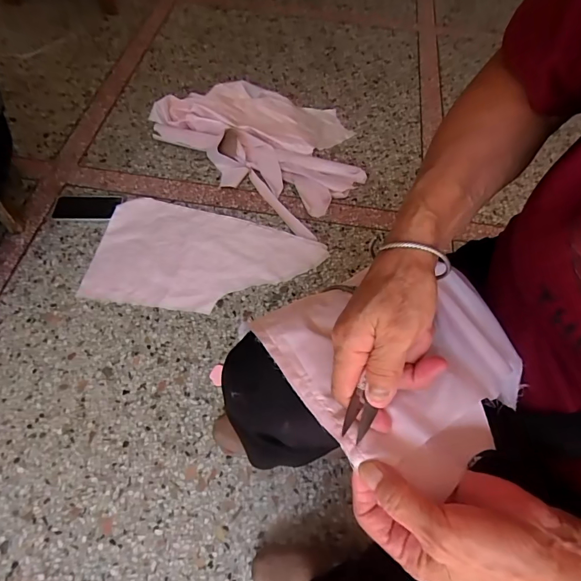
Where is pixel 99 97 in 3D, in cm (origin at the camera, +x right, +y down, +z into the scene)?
(-57.2, -57.8, 119.9)

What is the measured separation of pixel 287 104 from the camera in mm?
1203

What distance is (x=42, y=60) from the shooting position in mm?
1286

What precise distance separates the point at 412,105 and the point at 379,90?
12.4 centimetres

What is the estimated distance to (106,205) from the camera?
38.79 inches

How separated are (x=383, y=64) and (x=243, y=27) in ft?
1.742

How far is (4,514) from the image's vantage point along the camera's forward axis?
66.1 cm

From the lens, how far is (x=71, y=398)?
758mm

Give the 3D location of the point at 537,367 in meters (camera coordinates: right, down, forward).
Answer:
(0.191, 0.060, 0.310)

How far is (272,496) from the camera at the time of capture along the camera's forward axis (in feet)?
2.287

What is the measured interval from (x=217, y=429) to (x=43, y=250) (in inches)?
23.12

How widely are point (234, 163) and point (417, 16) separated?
109.8cm

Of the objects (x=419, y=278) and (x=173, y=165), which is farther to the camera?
(x=173, y=165)

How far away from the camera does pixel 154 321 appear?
2.794 ft

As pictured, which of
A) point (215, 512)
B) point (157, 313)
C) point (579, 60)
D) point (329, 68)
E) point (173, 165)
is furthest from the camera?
point (329, 68)

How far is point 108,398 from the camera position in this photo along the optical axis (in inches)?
30.09

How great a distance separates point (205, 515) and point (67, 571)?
219 millimetres

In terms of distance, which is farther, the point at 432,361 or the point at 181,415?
the point at 181,415

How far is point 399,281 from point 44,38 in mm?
1687

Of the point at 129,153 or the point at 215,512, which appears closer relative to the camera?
the point at 215,512

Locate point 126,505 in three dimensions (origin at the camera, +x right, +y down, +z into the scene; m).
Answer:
(-0.277, 0.364, 0.679)

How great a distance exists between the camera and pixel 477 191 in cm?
32.2

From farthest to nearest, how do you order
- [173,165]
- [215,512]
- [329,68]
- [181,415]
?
[329,68]
[173,165]
[181,415]
[215,512]
